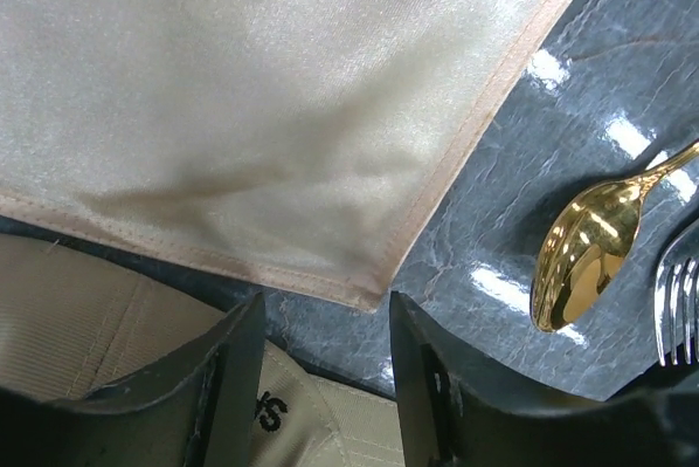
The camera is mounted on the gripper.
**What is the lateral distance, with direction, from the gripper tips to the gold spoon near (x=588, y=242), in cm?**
right by 8

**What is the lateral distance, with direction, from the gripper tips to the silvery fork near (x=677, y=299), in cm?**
right by 13

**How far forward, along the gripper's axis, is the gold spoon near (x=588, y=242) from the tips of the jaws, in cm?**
1

